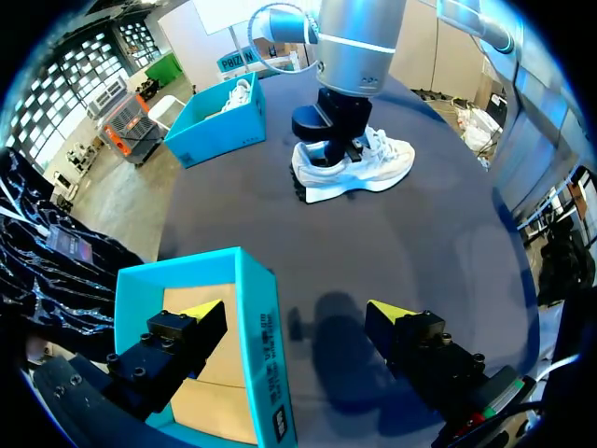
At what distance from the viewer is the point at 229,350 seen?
0.304 m

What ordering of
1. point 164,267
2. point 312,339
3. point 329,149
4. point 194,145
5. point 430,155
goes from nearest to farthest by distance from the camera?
point 164,267 → point 312,339 → point 329,149 → point 430,155 → point 194,145

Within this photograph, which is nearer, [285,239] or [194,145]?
[285,239]

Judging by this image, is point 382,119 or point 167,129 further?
point 167,129

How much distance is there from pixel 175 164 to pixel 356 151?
2457mm

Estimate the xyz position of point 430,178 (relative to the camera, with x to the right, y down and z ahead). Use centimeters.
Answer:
(32.3, -12.1, 38.7)

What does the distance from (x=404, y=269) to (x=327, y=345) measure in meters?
0.190

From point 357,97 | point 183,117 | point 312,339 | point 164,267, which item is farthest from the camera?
point 183,117

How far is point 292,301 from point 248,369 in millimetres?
170

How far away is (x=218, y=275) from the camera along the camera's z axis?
31.6 cm

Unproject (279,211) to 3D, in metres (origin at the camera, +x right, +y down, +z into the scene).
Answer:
(-0.037, -0.037, 0.423)

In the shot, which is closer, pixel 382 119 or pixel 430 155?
pixel 430 155

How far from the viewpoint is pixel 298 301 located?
330 millimetres

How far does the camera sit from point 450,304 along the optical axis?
262 millimetres

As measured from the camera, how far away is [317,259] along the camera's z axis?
1.174 feet

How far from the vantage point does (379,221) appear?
367mm

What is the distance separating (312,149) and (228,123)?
0.281 meters

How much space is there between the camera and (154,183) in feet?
6.557

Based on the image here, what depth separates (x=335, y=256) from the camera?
1.163 feet

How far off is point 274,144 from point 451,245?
1.711 feet

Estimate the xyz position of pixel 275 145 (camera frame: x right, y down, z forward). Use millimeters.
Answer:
(-61, -241, 533)

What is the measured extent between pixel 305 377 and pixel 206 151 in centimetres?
64.2

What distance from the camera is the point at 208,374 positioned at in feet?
0.925
